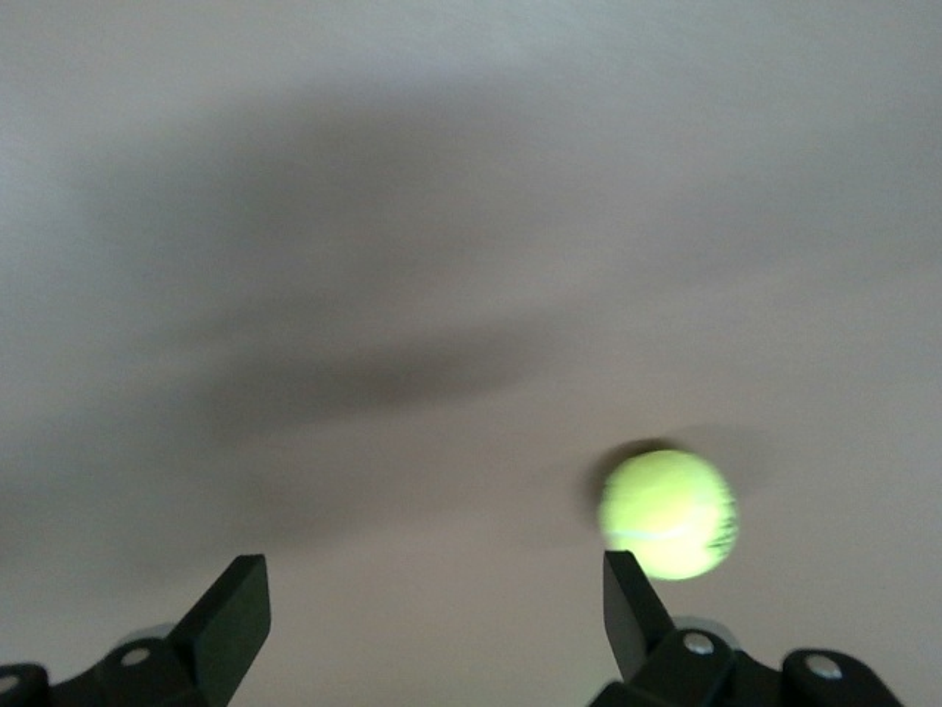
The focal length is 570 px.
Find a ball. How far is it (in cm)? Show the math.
Location: (668, 504)
Edge pixels: (599, 514), (736, 514)
Size in the image = 736 - 599 = 137 px
Actual size ≈ 7.1 cm
Depth = focal length * actual size / size in the image = 570 * 7.1 / 137 = 29.5 cm
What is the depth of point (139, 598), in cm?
37.6
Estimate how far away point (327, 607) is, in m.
0.388
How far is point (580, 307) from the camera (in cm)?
29.2
